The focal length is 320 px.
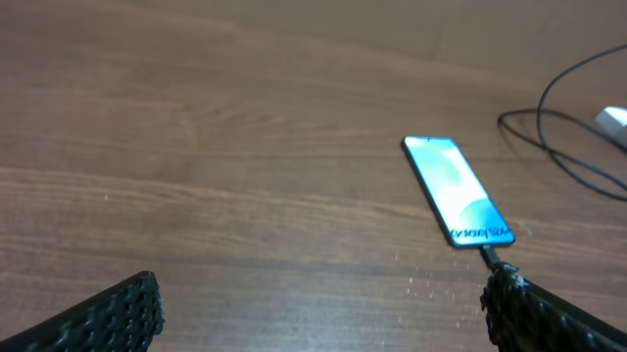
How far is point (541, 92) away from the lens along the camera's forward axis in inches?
24.14

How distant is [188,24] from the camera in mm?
509

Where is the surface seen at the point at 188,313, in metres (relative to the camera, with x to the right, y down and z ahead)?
(-0.088, 0.096, 0.223)

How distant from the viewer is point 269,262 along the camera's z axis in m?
0.26

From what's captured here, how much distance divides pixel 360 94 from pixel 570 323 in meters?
0.43

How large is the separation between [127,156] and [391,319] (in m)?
0.28

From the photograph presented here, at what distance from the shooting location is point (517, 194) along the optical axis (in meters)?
0.39

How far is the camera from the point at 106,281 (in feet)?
0.74

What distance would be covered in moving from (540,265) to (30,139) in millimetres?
509

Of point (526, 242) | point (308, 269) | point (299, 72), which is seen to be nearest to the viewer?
point (308, 269)

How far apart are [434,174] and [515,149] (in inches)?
7.05

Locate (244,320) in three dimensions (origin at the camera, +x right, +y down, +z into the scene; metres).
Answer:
(-0.050, 0.103, 0.227)

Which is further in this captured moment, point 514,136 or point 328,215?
point 514,136

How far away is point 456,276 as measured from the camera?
0.948 feet

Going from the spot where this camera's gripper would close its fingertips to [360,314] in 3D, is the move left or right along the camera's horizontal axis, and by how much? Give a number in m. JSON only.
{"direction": "right", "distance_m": 0.037}

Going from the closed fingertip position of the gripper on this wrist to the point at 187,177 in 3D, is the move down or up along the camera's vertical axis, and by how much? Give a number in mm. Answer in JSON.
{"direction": "up", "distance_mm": 33}

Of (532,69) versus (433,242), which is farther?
(532,69)

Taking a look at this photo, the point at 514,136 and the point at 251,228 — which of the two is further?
the point at 514,136

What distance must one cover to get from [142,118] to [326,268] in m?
0.25

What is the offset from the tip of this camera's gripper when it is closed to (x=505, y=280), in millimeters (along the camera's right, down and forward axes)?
(54, -5, -7)

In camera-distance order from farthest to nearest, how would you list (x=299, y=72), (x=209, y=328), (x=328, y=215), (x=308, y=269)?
(x=299, y=72)
(x=328, y=215)
(x=308, y=269)
(x=209, y=328)

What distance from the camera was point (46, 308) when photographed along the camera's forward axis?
8.17 inches

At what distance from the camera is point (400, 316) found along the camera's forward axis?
25.3cm

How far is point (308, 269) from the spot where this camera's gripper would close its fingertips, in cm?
17.5

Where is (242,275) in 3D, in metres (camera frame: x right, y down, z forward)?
(-0.056, 0.078, 0.250)

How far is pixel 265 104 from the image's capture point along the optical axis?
1.330 feet

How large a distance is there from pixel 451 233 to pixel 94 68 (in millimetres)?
451
